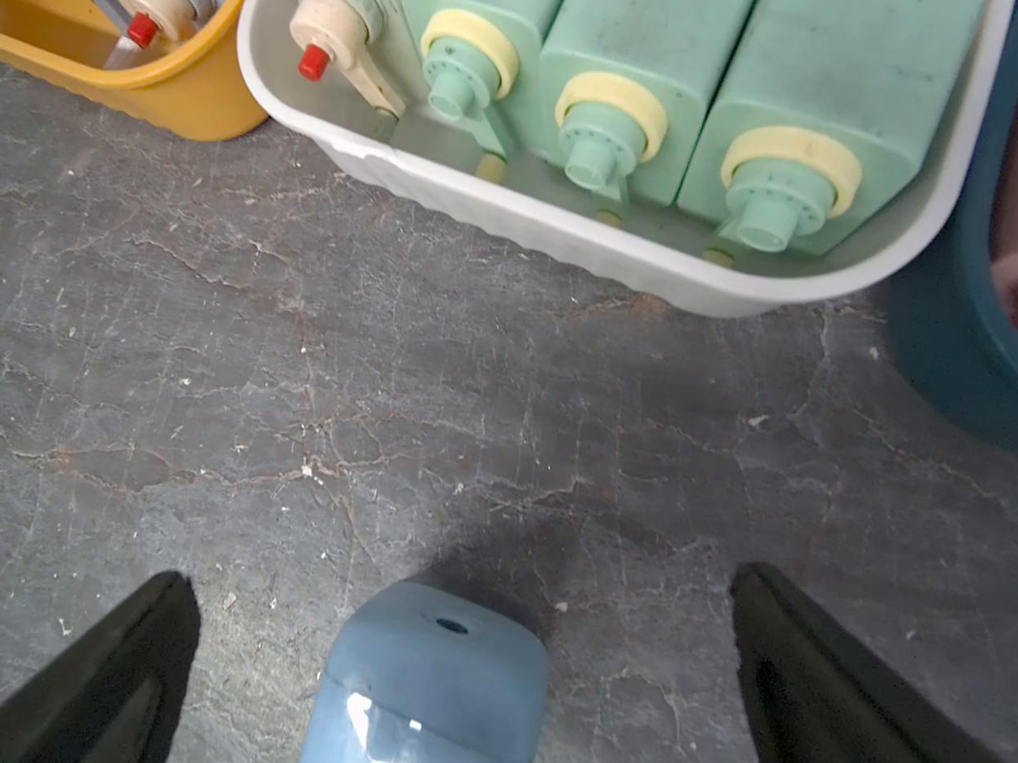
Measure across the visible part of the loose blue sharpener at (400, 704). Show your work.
True span ≈ 5.3 cm
Edges: (321, 687), (540, 734)
Span in pixels = √((540 - 321)² + (734 - 687)²) = 224 px
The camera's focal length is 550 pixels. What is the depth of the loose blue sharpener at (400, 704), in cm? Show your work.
Distance = focal length × true span / span in pixels = 550 × 5.3 / 224 = 13.0 cm
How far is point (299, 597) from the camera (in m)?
0.214
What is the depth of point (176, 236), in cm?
27.3
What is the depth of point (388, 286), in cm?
24.4
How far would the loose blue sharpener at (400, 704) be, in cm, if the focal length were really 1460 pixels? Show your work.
Distance = focal length × true span / span in pixels = 1460 × 5.3 / 224 = 34.5 cm
